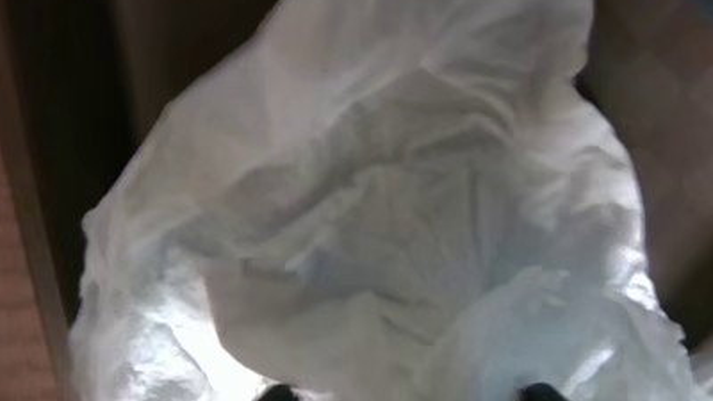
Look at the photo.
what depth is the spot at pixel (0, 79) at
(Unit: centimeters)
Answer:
10.3 centimeters
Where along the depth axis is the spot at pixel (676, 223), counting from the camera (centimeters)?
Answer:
10.9 centimeters
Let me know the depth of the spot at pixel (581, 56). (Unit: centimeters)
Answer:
9.0 centimeters
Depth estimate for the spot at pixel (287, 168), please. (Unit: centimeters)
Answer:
9.2 centimeters
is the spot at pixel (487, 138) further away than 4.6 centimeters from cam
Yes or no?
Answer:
yes
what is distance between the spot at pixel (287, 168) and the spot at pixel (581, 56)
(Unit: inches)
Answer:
2.0 inches
